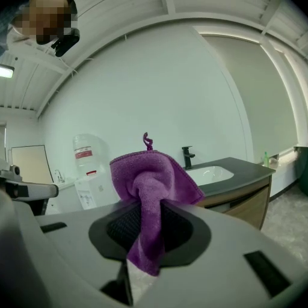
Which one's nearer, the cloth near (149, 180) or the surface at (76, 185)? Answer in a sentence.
The cloth near (149, 180) is closer.
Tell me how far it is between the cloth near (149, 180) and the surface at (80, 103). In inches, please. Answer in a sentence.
That's roughly 65 in.
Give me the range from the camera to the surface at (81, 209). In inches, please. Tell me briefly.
Around 44 in.
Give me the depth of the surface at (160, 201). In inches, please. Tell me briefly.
Roughly 4 in.
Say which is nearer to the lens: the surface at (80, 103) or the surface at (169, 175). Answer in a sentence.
The nearer one is the surface at (169, 175).
